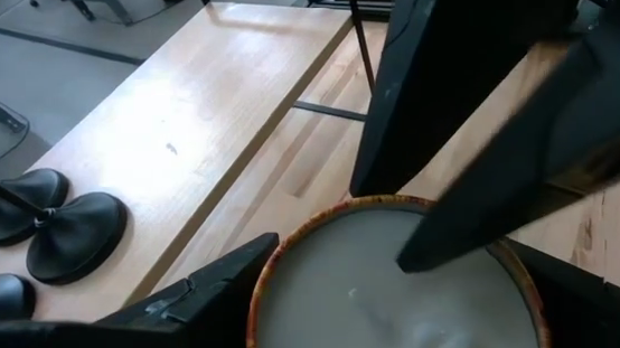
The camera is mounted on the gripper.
How far apart are the fingertips and the round copper-rimmed candle at (394,309)? I need it in m. Leave out the unit.

0.034

